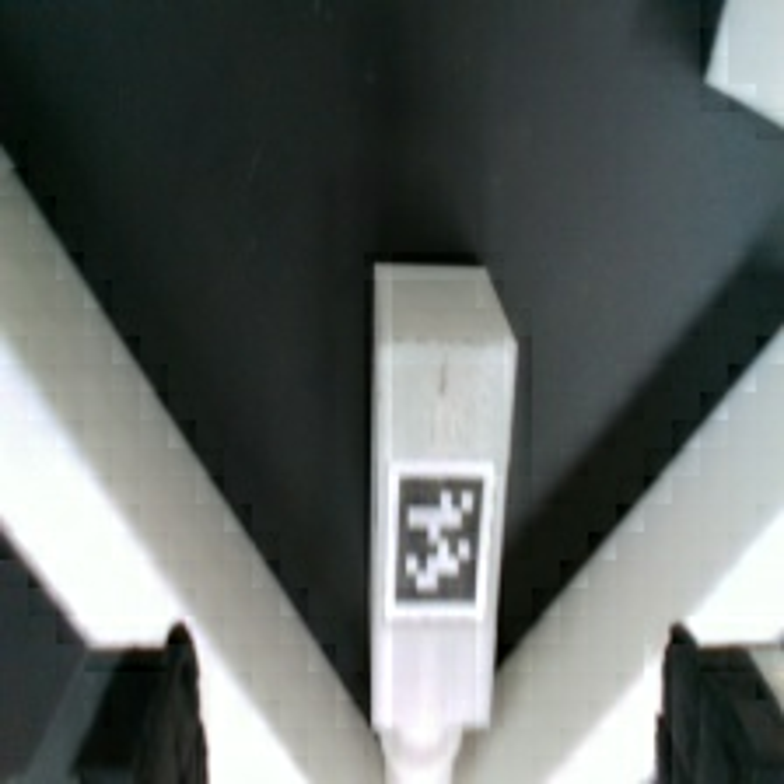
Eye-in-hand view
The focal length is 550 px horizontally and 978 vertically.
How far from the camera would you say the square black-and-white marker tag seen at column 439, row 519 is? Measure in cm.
12.8
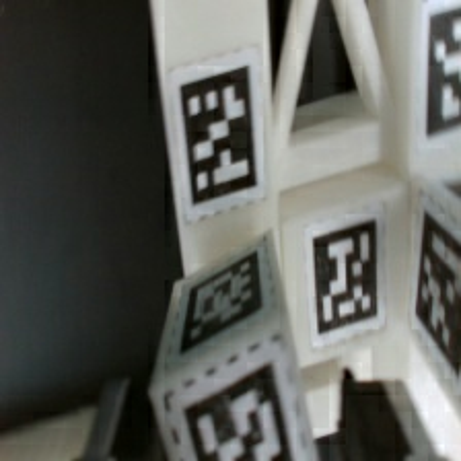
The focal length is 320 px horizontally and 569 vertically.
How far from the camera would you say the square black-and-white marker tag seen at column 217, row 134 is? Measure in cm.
9.3
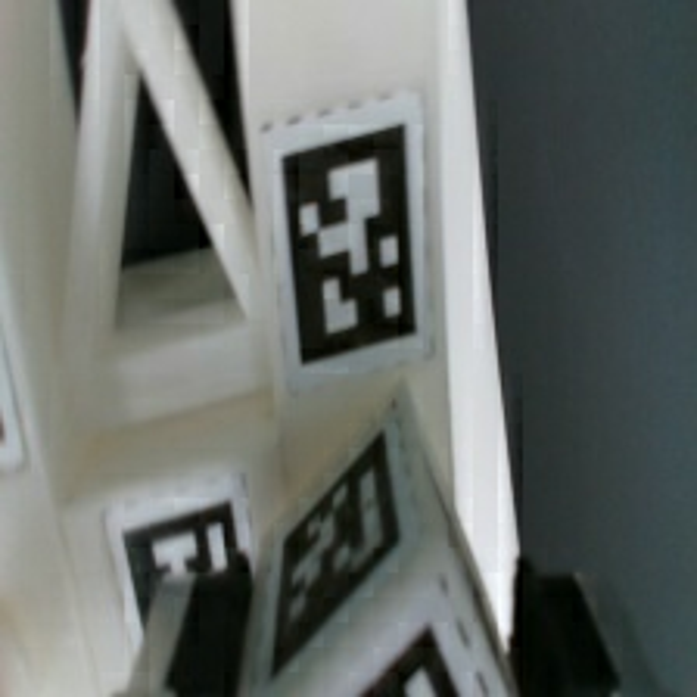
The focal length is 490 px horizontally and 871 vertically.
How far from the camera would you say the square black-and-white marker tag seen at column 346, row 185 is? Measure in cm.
8.0
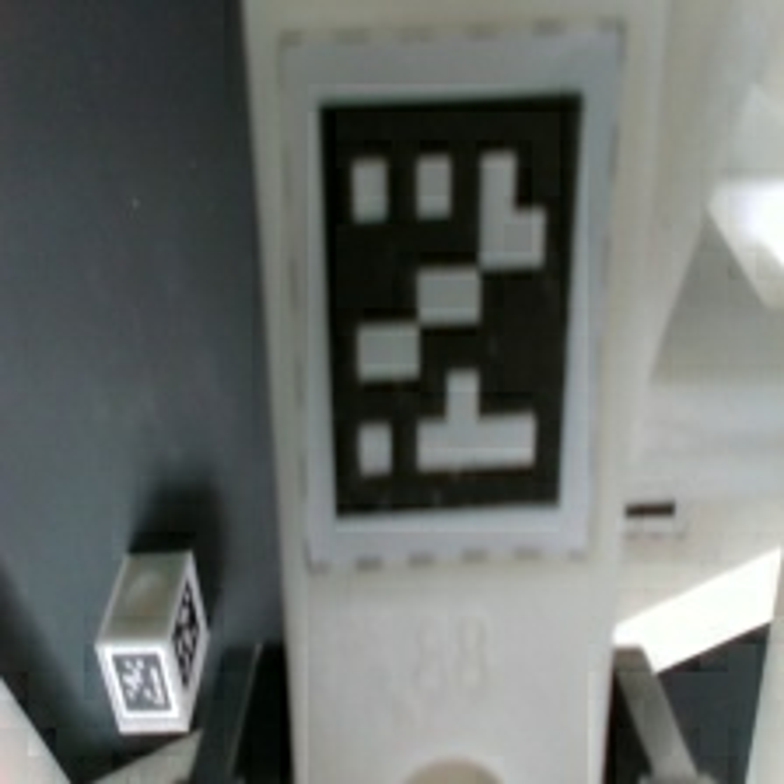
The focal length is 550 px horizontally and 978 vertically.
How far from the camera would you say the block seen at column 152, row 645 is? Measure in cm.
22.4
